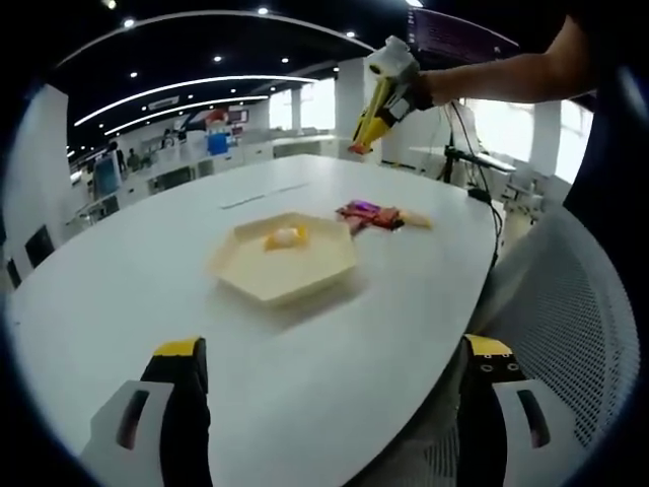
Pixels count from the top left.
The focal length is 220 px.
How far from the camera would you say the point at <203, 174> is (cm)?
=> approx. 227.5 cm
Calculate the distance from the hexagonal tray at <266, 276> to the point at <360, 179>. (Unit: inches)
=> approx. 22.6 in
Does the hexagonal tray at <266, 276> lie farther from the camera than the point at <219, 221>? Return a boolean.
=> false
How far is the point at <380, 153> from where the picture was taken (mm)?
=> approx. 4461 mm
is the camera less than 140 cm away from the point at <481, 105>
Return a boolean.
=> false
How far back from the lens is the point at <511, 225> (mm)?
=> approx. 2196 mm
